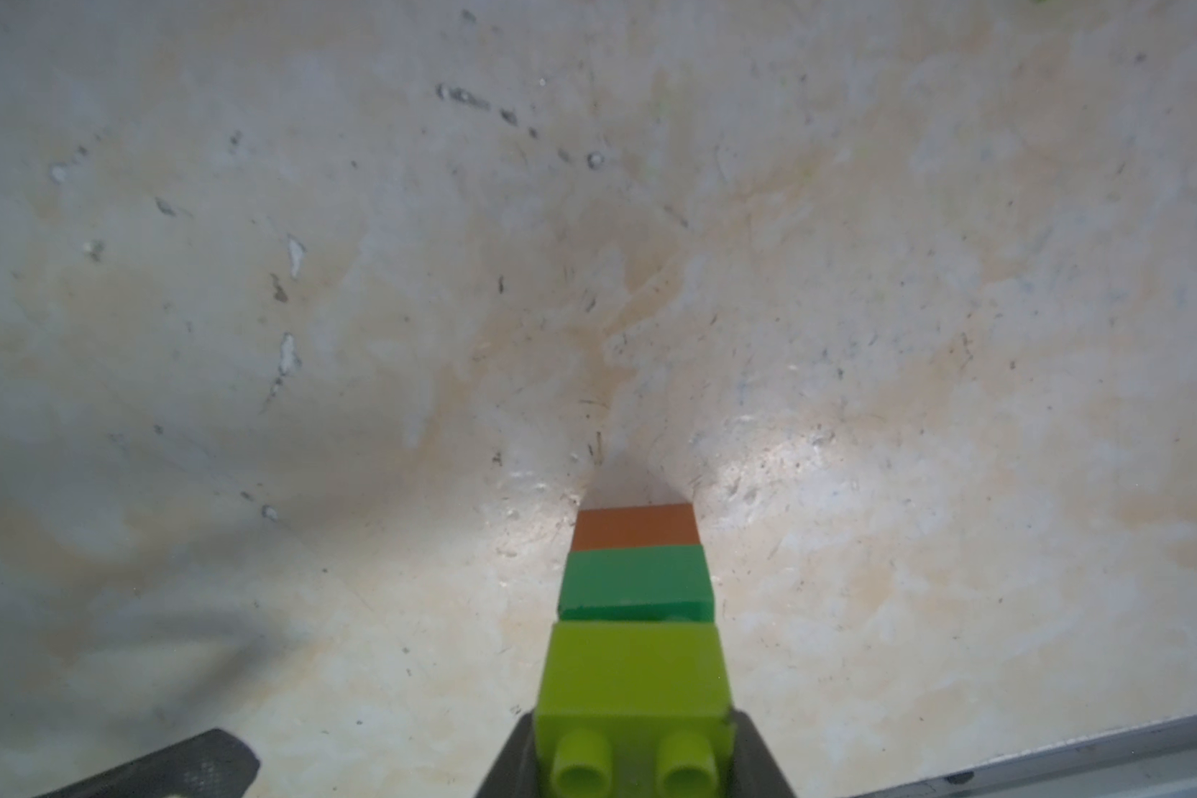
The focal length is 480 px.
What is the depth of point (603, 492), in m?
0.132
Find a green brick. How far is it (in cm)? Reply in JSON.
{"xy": [650, 584], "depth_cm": 9.9}
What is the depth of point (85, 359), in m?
0.119
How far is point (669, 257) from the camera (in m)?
0.111
